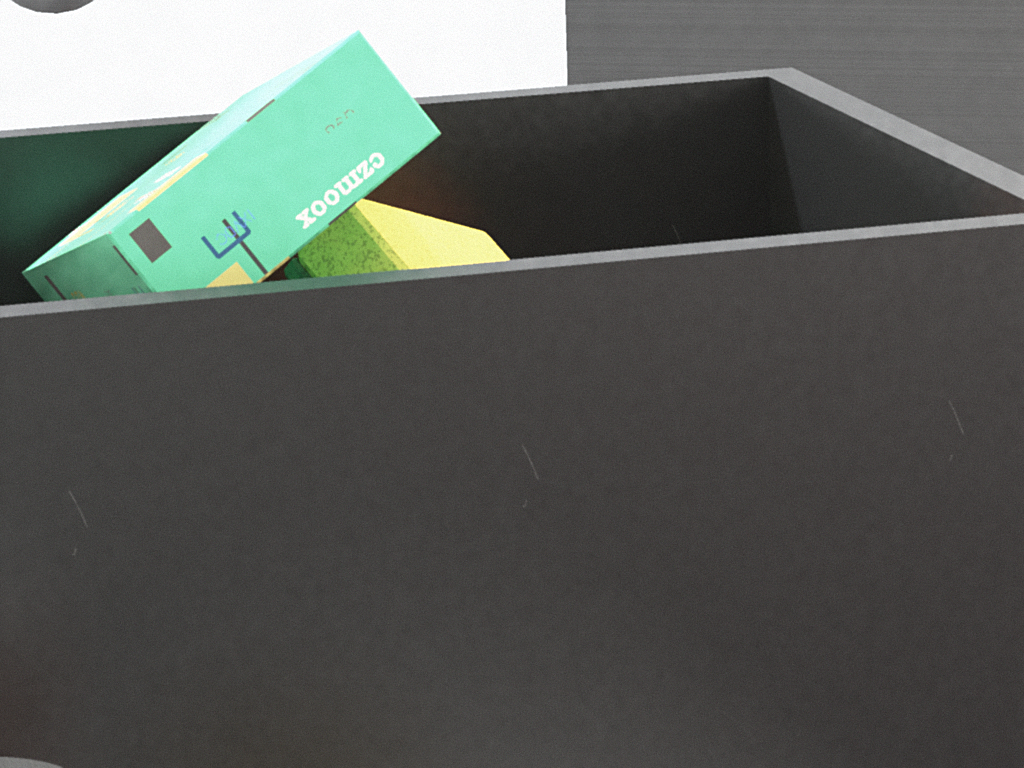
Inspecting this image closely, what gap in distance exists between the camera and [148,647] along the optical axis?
1027 millimetres

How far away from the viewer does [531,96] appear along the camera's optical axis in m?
1.28

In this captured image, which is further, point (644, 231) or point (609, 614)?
point (644, 231)

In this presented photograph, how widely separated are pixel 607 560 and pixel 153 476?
0.13m

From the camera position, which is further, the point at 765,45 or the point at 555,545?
the point at 765,45

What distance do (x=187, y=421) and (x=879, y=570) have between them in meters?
0.20

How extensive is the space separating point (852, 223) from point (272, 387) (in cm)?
27.9

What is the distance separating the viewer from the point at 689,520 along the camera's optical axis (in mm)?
1060

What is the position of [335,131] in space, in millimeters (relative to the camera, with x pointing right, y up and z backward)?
(-48, 69, -1079)

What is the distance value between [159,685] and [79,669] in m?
0.02

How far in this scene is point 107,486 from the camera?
1014 mm

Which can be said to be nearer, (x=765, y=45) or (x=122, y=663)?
(x=122, y=663)

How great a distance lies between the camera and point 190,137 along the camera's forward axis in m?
1.24

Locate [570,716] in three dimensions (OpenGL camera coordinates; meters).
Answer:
(0.016, -0.090, -1.064)

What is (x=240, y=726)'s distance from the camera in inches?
40.90

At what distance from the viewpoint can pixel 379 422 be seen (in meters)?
1.03

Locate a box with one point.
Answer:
[247,183]

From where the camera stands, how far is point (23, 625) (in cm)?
101.6
